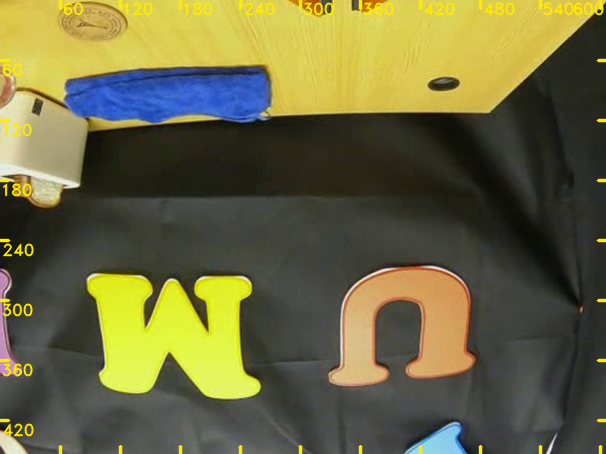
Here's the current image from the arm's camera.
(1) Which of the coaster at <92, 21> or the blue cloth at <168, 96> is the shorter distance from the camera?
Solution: the coaster
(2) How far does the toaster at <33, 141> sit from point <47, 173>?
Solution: about 71 millimeters
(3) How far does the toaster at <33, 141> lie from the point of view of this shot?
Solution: about 540 millimeters
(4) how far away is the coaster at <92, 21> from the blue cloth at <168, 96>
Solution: about 204 millimeters
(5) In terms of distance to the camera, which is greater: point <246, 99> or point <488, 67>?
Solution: point <246, 99>
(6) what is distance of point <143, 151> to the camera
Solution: about 727 millimeters
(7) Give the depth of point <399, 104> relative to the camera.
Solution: about 665 millimeters
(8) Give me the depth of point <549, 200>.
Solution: about 720 millimeters
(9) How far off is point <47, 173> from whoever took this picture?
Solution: about 585 millimeters
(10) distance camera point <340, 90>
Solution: about 603 millimeters
